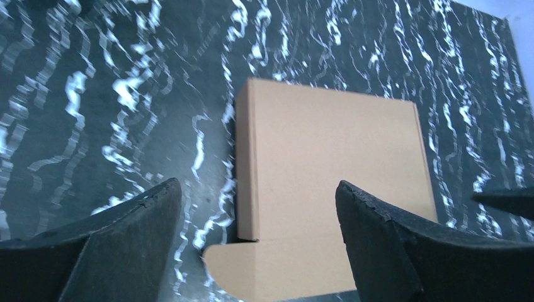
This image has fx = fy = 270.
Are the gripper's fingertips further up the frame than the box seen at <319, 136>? no
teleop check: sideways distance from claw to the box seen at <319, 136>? right 7.1 cm
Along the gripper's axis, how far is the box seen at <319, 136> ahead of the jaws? 14.3 cm
